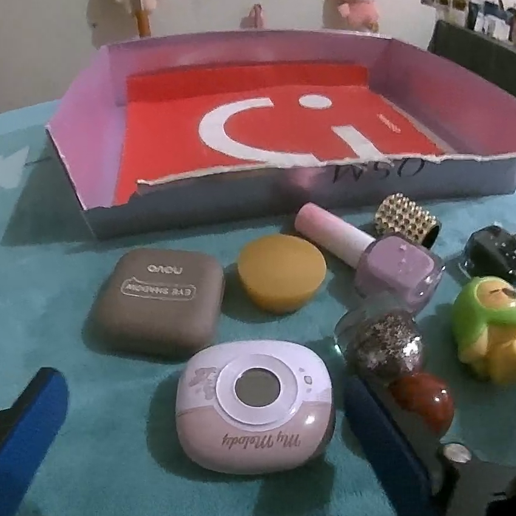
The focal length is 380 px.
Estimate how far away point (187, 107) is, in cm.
32.4
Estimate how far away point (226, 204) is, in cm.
18.7
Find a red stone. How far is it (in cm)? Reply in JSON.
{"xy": [426, 402], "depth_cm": 9.9}
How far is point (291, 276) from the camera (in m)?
0.15
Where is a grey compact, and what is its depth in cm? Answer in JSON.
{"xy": [157, 305], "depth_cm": 14.2}
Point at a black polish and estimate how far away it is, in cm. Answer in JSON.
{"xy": [502, 247], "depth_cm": 14.9}
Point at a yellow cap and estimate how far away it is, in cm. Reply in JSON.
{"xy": [283, 274], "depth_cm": 15.2}
